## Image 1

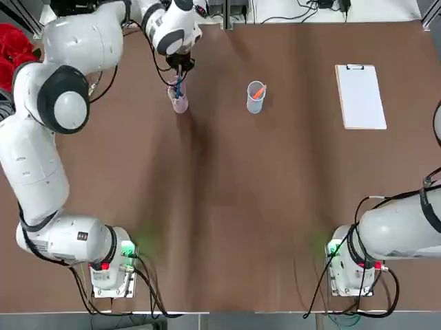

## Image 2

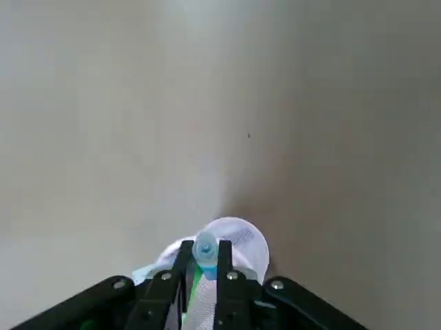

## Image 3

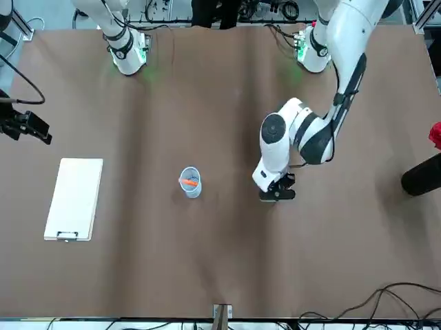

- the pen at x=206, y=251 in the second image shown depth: 14.7 centimeters
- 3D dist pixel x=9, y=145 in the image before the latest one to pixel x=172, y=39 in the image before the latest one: 28.5 centimeters
